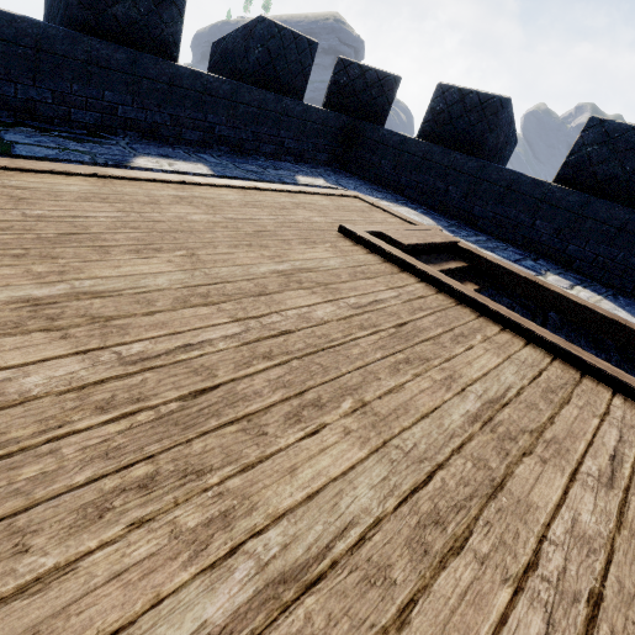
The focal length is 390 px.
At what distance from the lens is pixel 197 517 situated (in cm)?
113

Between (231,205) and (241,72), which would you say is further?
(241,72)

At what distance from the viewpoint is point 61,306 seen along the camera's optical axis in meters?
1.68

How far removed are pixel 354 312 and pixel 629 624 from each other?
1731mm

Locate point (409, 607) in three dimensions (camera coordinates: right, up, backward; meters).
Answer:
(0.24, -0.78, -1.14)

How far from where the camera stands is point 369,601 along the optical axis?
1.11 metres

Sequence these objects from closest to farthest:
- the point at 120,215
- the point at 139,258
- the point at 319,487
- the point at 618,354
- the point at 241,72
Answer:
the point at 319,487 < the point at 139,258 < the point at 120,215 < the point at 618,354 < the point at 241,72

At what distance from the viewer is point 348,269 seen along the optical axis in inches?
127

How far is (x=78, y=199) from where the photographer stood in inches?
108

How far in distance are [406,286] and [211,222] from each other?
1693mm

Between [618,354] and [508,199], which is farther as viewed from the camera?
[508,199]

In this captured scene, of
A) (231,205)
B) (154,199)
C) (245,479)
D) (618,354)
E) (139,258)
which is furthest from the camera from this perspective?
(618,354)

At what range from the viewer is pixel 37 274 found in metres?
1.82

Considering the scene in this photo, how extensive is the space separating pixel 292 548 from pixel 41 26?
17.8ft

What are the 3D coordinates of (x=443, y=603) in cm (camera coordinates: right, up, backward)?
(34, -79, -117)

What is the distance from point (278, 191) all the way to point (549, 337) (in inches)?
130

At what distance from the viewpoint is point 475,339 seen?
110 inches

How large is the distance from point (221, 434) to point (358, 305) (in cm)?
151

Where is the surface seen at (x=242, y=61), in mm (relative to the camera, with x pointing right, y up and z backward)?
(-1224, 4154, -6058)

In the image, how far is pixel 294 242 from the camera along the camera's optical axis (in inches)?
133

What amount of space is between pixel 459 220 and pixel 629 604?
625 cm

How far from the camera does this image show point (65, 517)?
1004 mm

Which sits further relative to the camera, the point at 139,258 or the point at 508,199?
the point at 508,199
